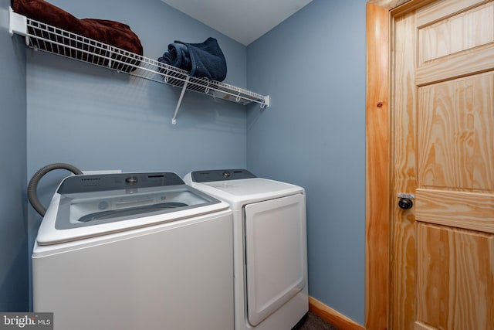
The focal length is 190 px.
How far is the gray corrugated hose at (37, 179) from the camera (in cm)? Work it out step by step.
Edges: (72, 165), (33, 208)
Actual size ≈ 32.2 cm
Size in the image = √((72 − 33)² + (208 − 165)²) = 58 px
Depth = focal length × actual size ÷ size in the image = 190 × 32.2 ÷ 58 = 105.5 cm
